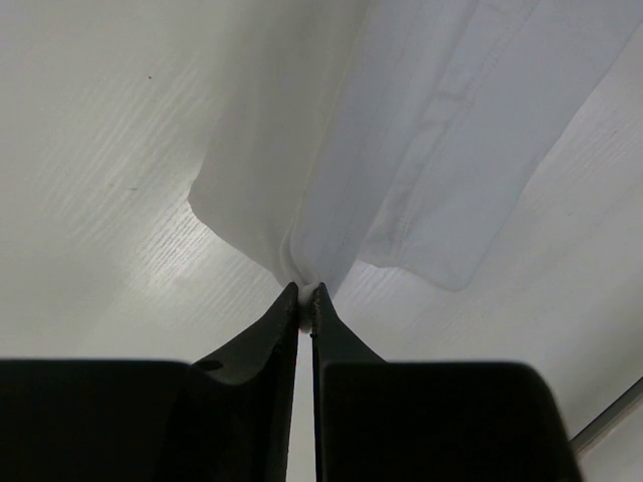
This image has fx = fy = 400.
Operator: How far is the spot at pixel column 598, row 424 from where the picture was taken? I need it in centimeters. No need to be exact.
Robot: 35cm
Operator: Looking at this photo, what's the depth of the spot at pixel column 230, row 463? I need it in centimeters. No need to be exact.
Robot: 5cm
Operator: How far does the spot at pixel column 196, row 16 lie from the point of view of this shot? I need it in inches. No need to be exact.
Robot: 8in
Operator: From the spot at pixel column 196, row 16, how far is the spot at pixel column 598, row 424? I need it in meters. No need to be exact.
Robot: 0.44m
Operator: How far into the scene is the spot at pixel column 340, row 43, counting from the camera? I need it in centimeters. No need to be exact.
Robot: 22cm
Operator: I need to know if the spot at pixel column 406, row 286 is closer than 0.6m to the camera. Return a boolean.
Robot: true
